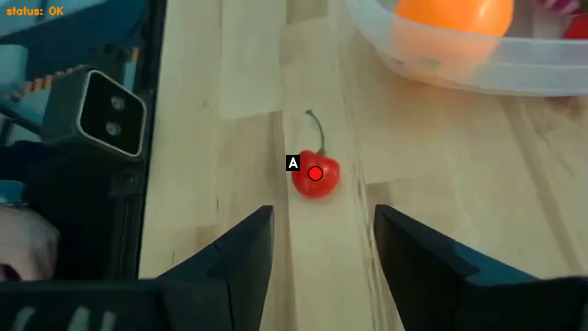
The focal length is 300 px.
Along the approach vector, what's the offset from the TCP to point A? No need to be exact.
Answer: Around 6 centimetres forward.
